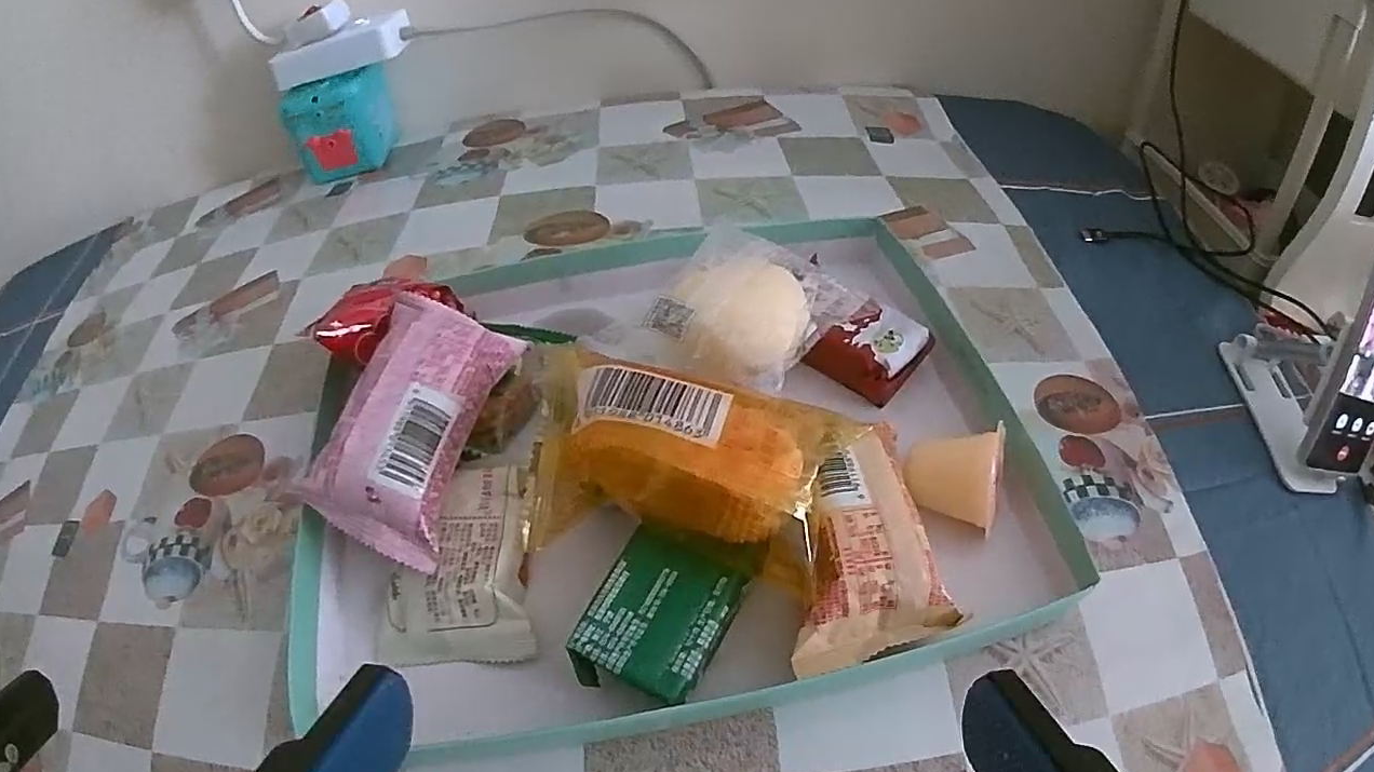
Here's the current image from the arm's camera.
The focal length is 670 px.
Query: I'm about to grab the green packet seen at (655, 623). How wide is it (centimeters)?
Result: Approximately 4.3 cm
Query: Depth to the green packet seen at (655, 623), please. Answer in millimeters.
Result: Approximately 210 mm
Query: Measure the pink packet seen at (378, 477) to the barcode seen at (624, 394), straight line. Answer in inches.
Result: Approximately 3.6 in
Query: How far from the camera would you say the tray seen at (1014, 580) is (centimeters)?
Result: Approximately 23.6 cm
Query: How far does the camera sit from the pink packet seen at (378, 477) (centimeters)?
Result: Approximately 21.3 cm
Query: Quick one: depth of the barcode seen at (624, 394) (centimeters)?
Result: Approximately 20.4 cm
